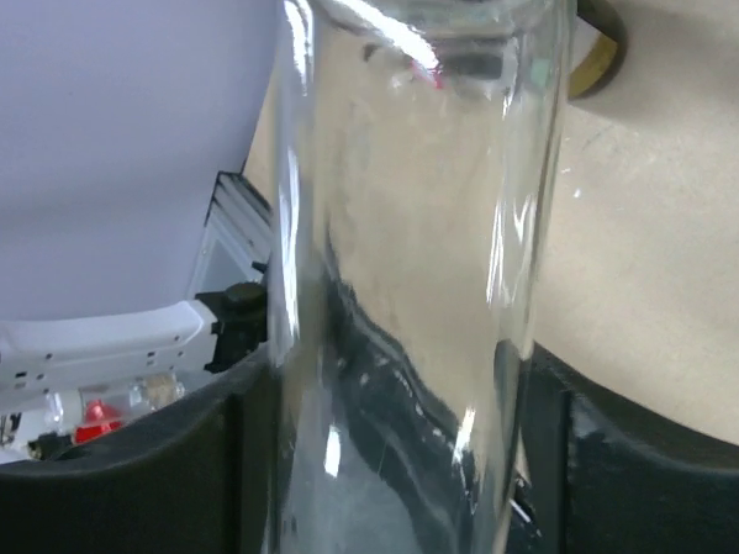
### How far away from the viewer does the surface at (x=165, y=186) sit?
31.5 in

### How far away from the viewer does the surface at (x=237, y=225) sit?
32.1 in

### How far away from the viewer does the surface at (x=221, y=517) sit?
3.6 in

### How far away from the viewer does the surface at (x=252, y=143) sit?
31.3 in

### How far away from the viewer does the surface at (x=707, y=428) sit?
13.8 in

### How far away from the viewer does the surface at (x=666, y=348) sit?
14.6 in

